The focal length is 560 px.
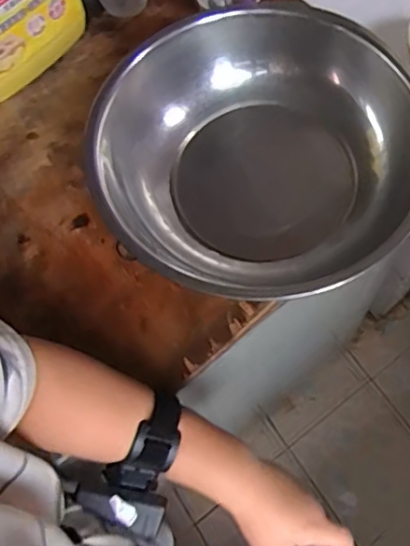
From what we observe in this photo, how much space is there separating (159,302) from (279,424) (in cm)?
87.2

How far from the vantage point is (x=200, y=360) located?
22.19 inches

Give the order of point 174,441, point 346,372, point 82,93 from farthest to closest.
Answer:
point 346,372, point 82,93, point 174,441

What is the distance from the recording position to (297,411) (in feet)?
4.52

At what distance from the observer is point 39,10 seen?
0.64 m

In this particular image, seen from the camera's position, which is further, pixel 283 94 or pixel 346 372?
pixel 346 372

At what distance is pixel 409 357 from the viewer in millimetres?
1430

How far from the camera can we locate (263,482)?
504 millimetres

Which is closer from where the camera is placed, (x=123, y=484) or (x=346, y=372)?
(x=123, y=484)

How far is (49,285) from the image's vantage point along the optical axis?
608mm

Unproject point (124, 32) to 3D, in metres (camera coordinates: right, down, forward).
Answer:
(-0.110, -0.327, 0.739)

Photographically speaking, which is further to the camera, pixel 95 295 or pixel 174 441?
pixel 95 295

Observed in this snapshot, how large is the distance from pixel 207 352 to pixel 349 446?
923 mm

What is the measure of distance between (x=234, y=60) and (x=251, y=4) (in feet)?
0.22

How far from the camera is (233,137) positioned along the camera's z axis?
641 millimetres

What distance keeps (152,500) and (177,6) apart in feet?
2.02

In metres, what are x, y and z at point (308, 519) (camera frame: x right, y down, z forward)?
(0.089, 0.204, 0.506)

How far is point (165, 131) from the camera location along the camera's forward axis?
616 mm

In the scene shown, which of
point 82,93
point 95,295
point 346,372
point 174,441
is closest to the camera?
point 174,441

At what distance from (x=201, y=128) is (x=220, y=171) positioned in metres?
0.09

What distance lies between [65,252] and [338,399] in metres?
0.95

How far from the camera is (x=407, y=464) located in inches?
52.30

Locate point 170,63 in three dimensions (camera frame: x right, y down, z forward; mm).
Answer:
(-41, -244, 630)
